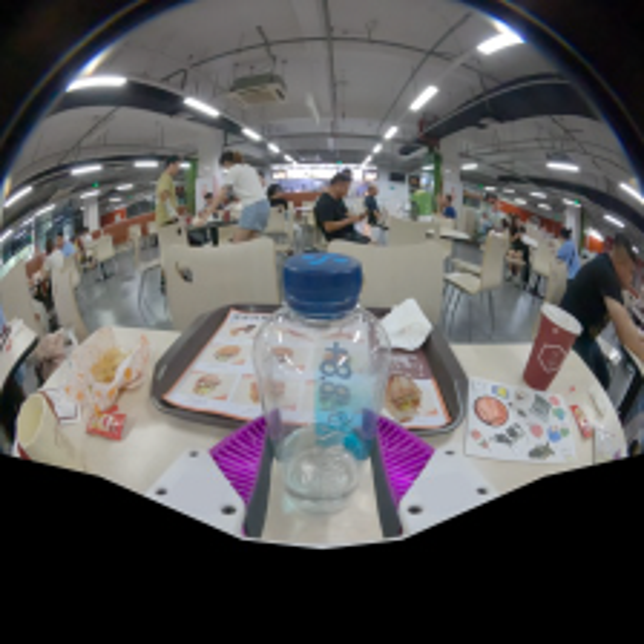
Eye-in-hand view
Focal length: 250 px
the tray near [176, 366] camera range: 32.3 centimetres
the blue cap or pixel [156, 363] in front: The blue cap
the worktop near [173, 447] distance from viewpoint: 21.7 centimetres
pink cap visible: NO
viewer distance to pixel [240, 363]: 34.9 centimetres
